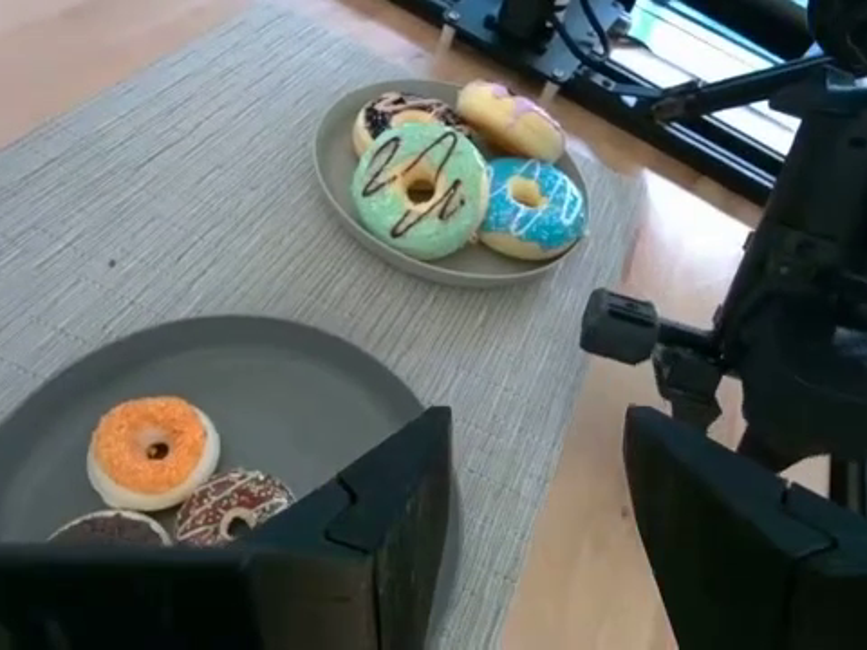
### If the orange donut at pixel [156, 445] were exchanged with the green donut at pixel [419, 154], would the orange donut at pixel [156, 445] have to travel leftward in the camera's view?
no

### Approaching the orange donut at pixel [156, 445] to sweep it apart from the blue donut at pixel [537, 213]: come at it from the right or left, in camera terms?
right

